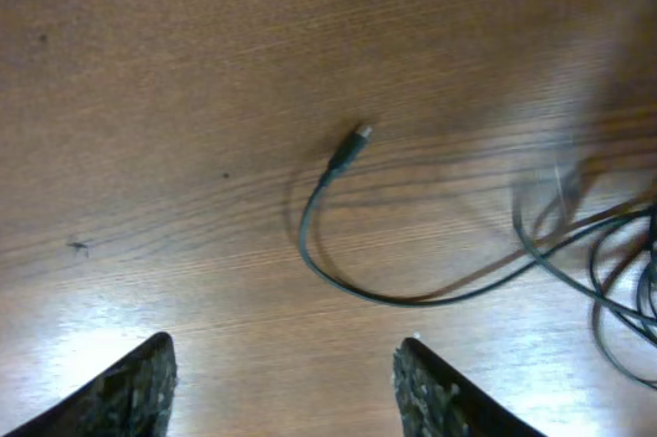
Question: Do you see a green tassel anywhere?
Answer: no

